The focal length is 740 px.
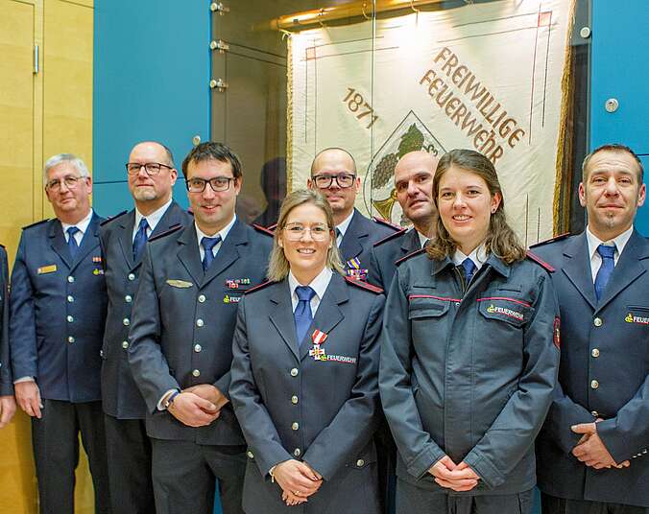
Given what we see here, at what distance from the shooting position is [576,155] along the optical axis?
9.21 feet

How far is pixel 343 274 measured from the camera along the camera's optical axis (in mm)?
2525

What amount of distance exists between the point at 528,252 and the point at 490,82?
1003mm

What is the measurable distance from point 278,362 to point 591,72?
1563mm

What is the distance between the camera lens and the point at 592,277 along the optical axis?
2379 millimetres

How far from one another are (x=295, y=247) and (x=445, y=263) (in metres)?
0.50

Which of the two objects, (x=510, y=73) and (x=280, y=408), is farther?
(x=510, y=73)

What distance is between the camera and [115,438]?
10.4 feet

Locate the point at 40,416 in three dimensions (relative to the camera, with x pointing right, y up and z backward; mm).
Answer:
(-1299, -732, -3395)

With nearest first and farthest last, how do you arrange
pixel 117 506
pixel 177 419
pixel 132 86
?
pixel 177 419 → pixel 117 506 → pixel 132 86

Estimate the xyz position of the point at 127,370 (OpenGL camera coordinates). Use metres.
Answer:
(-0.82, -0.47, -3.07)

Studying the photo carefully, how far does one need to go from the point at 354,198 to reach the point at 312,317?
0.76 metres

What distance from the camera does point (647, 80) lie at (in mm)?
2604

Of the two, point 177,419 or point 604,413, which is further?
point 177,419

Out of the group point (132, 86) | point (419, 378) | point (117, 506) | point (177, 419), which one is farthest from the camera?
point (132, 86)

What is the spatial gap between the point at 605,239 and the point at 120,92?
9.19 feet

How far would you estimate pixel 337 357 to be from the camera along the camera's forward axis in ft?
7.72

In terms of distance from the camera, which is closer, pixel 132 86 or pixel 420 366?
pixel 420 366

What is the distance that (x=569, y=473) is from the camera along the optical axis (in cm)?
231

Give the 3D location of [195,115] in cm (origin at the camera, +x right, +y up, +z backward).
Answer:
(-67, 74, -387)

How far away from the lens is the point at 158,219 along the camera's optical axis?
128 inches

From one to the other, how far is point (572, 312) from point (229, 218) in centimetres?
128

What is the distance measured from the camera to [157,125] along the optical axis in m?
4.00
